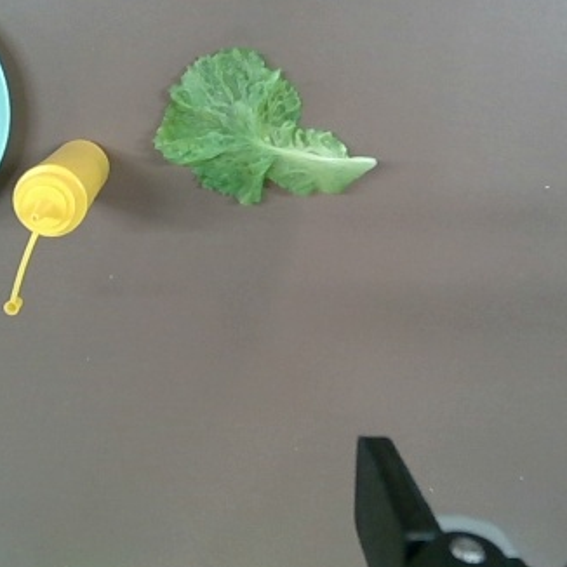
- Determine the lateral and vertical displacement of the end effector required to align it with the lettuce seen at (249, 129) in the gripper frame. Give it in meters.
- Right 0.047 meters, up 0.077 meters
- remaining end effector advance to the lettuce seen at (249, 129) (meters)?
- 0.388 meters
